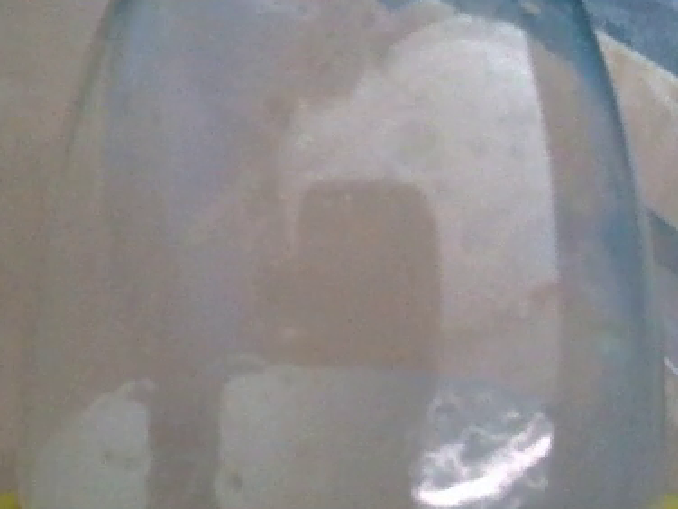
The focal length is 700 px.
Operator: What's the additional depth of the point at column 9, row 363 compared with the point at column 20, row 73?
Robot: 6.0 cm
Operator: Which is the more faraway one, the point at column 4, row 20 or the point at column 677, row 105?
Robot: The point at column 677, row 105
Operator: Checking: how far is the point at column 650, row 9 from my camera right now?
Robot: 13.5 cm
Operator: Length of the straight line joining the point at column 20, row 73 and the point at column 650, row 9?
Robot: 11.5 cm
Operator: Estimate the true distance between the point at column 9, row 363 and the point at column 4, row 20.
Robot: 9.8 cm
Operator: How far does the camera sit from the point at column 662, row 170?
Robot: 15.0 cm
